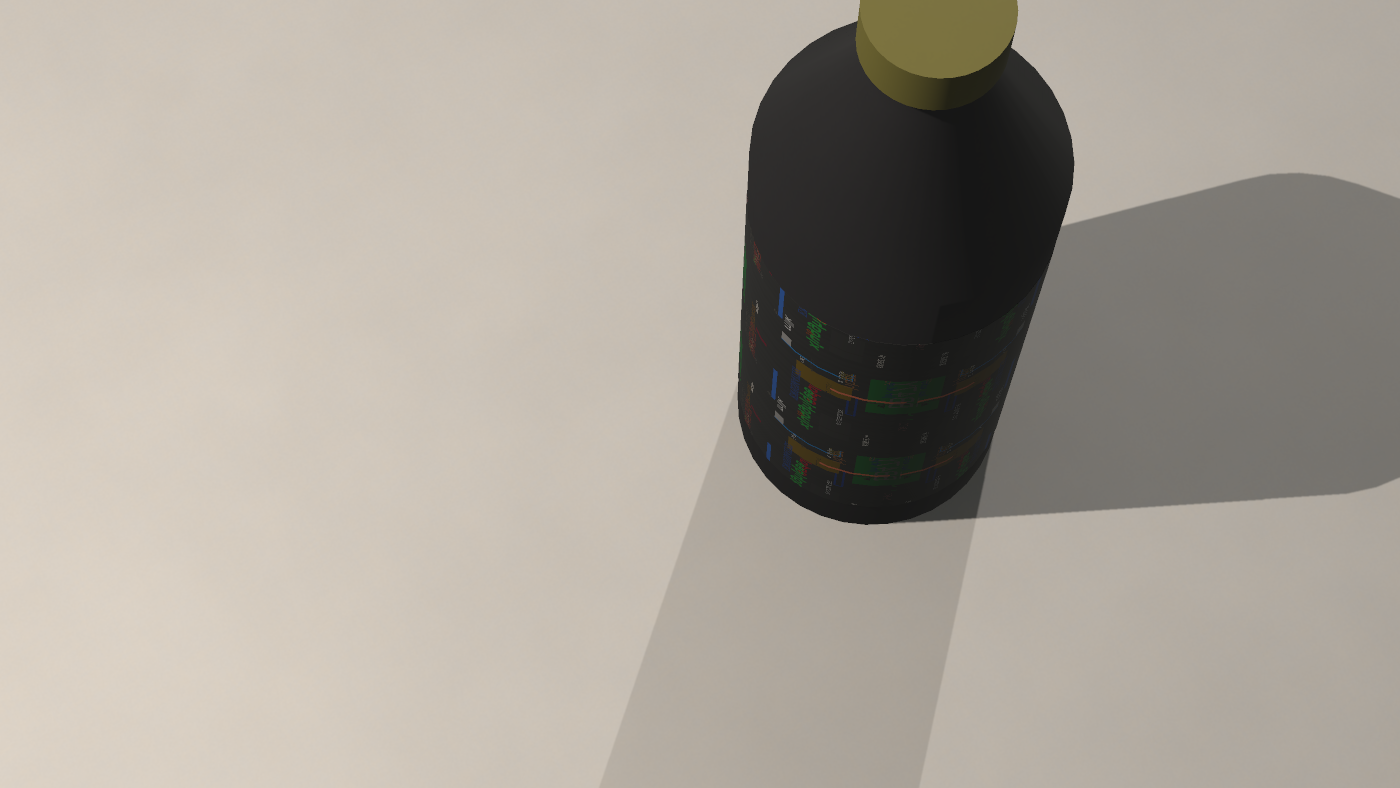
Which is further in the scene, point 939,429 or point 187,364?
point 187,364

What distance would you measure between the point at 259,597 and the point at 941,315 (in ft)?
0.71

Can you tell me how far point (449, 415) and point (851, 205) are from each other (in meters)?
0.19

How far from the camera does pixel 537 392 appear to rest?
2.234 feet

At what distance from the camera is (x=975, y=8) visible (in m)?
0.48

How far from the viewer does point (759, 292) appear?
1.887 feet

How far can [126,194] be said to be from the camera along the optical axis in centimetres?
70.1

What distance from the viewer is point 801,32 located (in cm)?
72.0

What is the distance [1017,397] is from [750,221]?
0.485ft

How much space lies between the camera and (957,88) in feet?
1.58

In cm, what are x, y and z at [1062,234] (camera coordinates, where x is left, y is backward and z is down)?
(-9.9, -69.8, -4.4)

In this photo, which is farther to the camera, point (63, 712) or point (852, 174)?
point (63, 712)

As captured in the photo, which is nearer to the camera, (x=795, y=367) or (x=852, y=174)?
(x=852, y=174)

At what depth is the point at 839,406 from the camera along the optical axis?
1.943ft

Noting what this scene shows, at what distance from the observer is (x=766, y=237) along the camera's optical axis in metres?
0.54

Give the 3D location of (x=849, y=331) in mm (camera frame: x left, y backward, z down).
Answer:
(-32, -550, -13)

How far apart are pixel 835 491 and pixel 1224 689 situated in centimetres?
11.2

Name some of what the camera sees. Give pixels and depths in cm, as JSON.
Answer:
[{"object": "bottle", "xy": [895, 254], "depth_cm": 52.2}]
